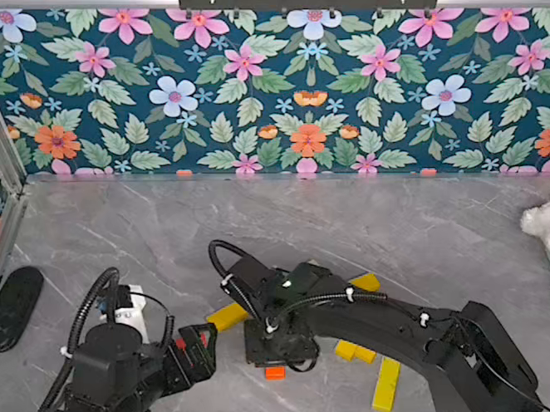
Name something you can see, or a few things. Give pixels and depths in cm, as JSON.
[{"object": "black oval pad", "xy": [17, 291], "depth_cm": 101.9}]
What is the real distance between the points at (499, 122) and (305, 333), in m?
0.676
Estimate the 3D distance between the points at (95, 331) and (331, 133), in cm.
69.4
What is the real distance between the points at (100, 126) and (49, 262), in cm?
27.7
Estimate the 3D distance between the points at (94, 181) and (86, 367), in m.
0.737
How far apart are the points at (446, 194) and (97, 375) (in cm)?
84.4
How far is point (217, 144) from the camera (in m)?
1.197
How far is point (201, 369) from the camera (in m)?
0.719
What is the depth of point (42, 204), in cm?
119.5
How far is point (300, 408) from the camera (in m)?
0.924
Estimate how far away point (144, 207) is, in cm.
118.4
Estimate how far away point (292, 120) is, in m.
1.161
